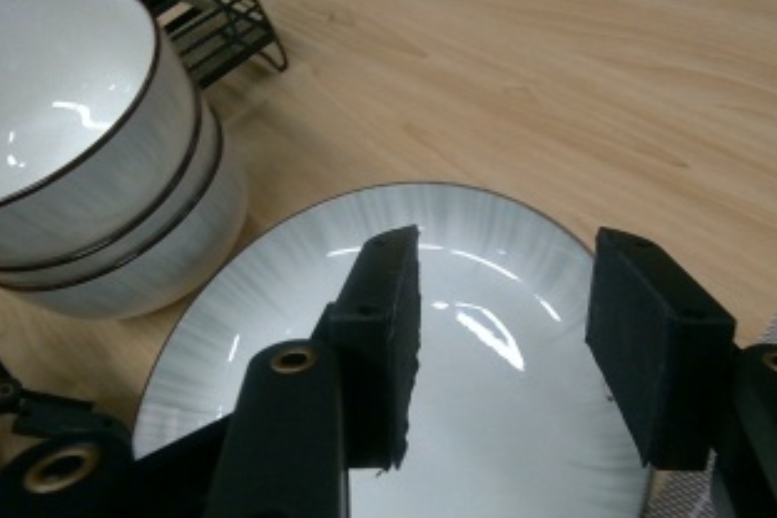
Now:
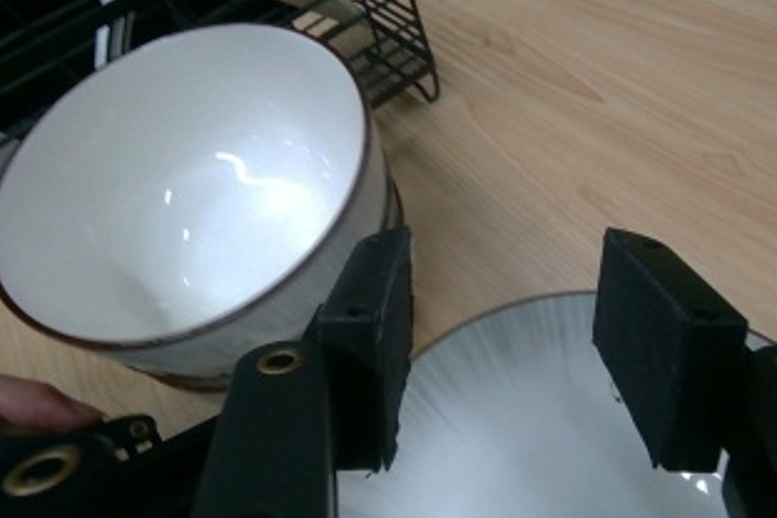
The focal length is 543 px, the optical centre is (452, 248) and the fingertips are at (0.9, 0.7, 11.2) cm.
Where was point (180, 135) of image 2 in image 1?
[18, 86]
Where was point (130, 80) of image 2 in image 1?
out of view
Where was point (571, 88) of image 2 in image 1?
[401, 48]
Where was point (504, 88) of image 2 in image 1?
[344, 54]
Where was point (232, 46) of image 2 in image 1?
[53, 3]
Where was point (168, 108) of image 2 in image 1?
[2, 61]
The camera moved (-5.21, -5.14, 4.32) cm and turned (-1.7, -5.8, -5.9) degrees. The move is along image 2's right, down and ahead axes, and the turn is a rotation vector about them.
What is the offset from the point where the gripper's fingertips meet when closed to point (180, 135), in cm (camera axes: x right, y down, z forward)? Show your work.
Match in image 1: (18, 86)
Lens distortion: small
With the camera's turn undone = (18, 86) rotated by (1.7, 5.8, 5.9) degrees = (116, 42)
Parallax in y = 42 - 135 = -93 px
Pixels from centre = 42 - 248 = -206 px
Depth = (focal length * move down - pixels from centre * move ahead) / parallax = (543 * (-5.14) - (-206) * 4.32) / (-93) = (-2791.02 - (-889.92)) / (-93) = -1901.1 / (-93) = 20.4 cm
Right of the camera = (x - centre x) * depth / focal length = (180 - 452) * 20.4 / 543 = -10.2 cm
Down from the camera = (y - centre y) * depth / focal length = (135 - 248) * 20.4 / 543 = -4.2 cm
Offset = (right, down, depth) - fingertips = (-10.2, -4.2, 20.4) - (0.9, 0.7, 11.2) = (-11.1, -4.9, 9.2) cm
Between the fingers? no
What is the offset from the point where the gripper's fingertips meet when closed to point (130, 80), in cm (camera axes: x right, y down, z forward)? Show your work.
Match in image 1: out of view, so can't triangulate
Estimated depth ≈ 18.8 cm
Right of the camera = (x - centre x) * depth / focal length = (130 - 452) * 18.8 / 543 = -11.1 cm
Down from the camera = (y - centre y) * depth / focal length = (80 - 248) * 18.8 / 543 = -5.8 cm
Offset = (right, down, depth) - fingertips = (-11.1, -5.8, 18.8) - (0.9, 0.7, 11.2) = (-12.0, -6.5, 7.6) cm
Between the fingers? no
